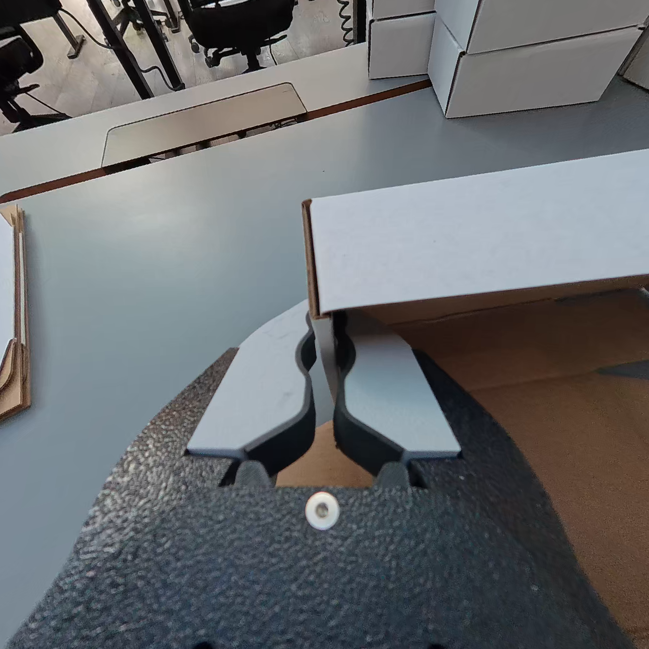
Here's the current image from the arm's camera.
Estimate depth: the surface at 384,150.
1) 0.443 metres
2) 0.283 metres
2) 0.283 metres
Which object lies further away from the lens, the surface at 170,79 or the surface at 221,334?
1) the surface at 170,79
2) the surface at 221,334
1) the surface at 170,79
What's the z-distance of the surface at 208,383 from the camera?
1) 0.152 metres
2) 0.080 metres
2) 0.080 metres
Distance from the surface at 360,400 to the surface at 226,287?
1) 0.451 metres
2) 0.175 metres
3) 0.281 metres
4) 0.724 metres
2) 0.175 metres
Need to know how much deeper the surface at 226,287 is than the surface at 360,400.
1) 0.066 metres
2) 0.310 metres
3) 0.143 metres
3) 0.143 metres
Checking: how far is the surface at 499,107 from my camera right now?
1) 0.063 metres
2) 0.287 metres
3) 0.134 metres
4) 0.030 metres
2) 0.287 metres
